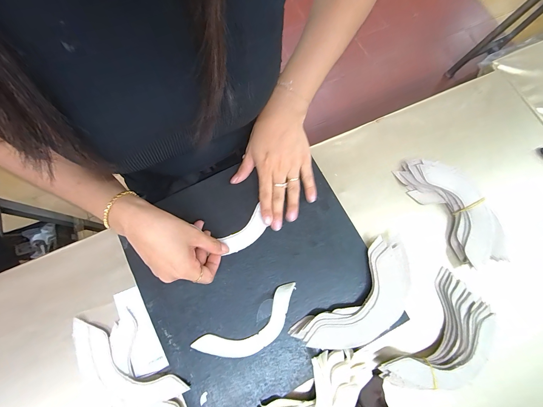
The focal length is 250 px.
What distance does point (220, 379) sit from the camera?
0.309 metres

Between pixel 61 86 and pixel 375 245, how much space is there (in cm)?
36.4

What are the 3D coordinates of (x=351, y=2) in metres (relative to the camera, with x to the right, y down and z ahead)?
(0.094, -0.236, 0.292)

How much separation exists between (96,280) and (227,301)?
0.196m

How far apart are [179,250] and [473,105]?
53.6cm

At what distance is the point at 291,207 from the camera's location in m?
0.357

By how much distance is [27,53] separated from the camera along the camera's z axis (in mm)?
147

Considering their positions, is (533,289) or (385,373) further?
(533,289)

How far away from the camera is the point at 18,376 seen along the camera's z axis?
32.9 cm

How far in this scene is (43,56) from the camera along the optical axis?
152 mm

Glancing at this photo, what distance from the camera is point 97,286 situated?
0.356 m

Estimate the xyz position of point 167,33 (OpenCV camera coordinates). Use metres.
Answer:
(-0.072, -0.117, 0.171)

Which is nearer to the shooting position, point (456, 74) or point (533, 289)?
point (533, 289)

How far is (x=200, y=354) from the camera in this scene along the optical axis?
31.5cm

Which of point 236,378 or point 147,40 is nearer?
point 147,40

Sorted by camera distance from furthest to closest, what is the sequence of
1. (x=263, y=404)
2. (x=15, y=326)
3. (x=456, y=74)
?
(x=456, y=74) → (x=15, y=326) → (x=263, y=404)

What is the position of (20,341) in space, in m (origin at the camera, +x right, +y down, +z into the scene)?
(-0.344, 0.189, 0.340)

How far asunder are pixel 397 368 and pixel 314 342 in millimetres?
110

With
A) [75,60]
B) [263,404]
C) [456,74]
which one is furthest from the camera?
[456,74]

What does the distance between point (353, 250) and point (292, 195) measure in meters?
0.115

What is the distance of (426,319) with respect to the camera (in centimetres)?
34.7

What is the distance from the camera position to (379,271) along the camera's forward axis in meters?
0.326

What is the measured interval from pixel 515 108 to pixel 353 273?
42.1 centimetres
